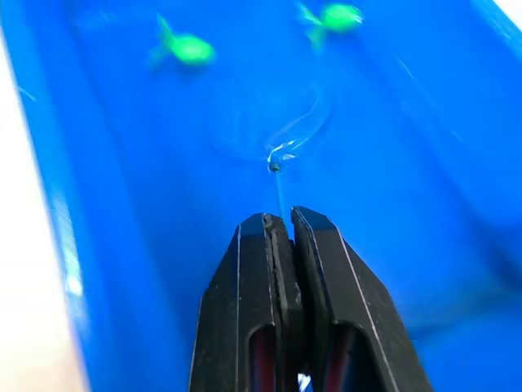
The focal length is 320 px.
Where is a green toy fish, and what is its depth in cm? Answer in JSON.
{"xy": [194, 52], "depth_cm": 17.4}
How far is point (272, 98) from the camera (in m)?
0.171
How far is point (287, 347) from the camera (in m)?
0.061
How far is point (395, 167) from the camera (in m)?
0.161
